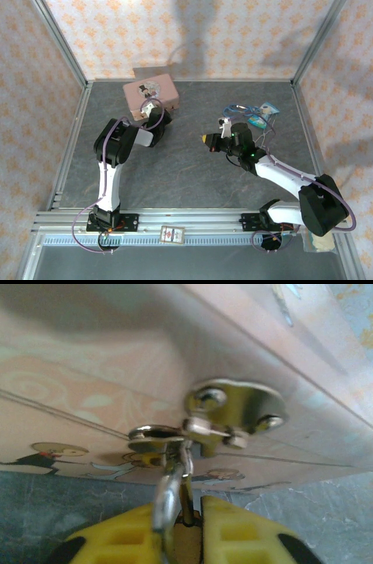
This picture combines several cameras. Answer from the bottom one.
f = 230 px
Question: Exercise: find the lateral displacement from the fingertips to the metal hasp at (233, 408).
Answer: About 1.1cm to the right, I think.

